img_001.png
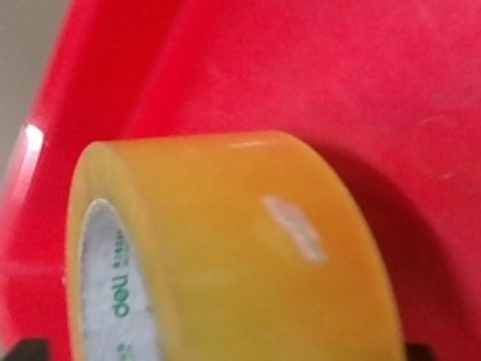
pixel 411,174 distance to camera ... 171 mm
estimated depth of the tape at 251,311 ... 125 mm
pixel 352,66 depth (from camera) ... 181 mm
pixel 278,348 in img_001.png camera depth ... 123 mm
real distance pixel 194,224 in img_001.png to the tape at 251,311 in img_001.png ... 21 mm
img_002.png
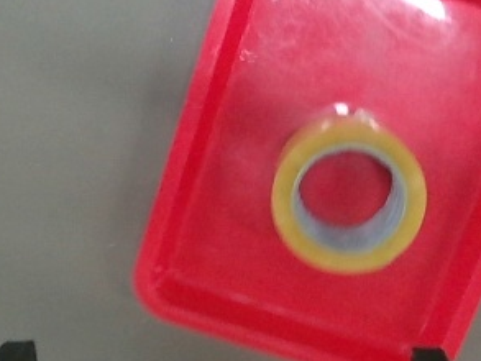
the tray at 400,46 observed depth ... 472 mm
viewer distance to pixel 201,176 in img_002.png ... 514 mm
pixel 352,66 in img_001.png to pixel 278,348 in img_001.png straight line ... 91 mm
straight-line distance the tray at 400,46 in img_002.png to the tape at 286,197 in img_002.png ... 144 mm
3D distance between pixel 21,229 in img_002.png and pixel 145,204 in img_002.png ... 106 mm
